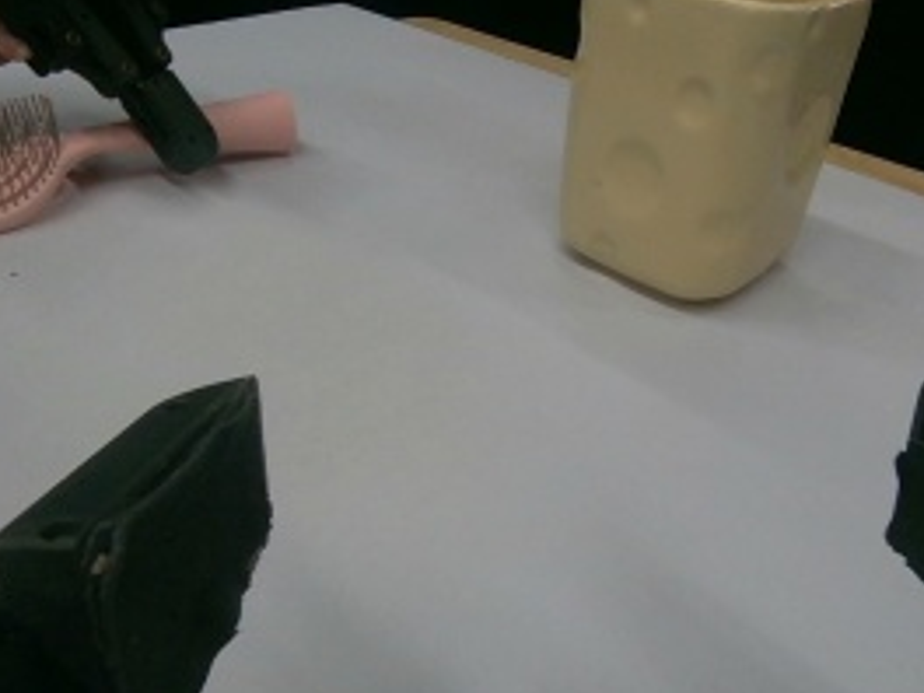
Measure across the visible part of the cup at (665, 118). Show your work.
Physical size ≈ 9.6 cm
Opposite edges: (572, 101), (823, 149)
Size in pixels = √((823 - 572)² + (149 - 101)²) = 256 px
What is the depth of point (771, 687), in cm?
17.0
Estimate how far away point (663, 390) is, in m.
0.257
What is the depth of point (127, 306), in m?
0.275
